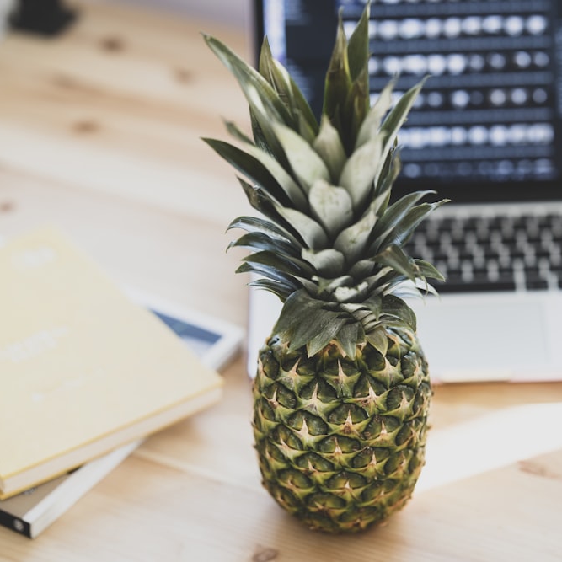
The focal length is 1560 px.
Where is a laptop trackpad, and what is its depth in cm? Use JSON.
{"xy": [479, 343], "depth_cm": 106.0}
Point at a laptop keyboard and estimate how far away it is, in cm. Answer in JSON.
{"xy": [534, 251], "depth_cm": 111.1}
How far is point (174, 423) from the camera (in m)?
1.023
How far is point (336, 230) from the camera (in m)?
0.859
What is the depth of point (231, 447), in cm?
101.6
